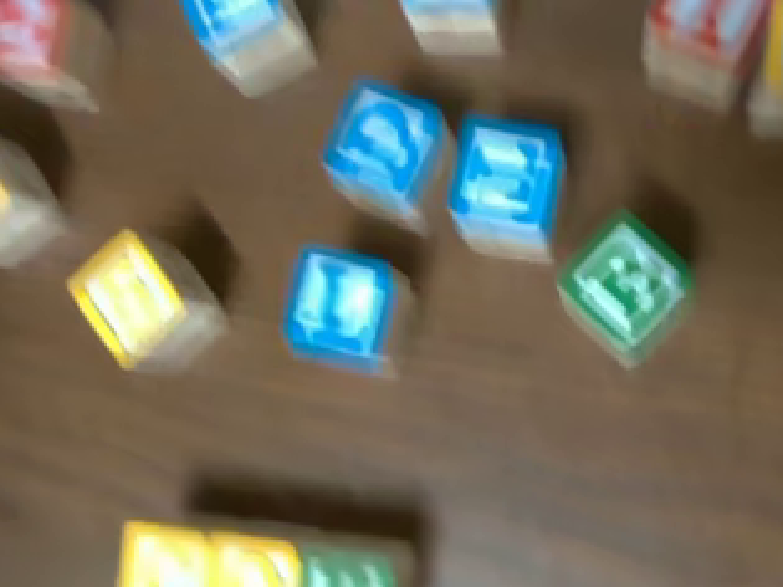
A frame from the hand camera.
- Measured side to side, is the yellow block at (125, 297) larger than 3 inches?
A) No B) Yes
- A
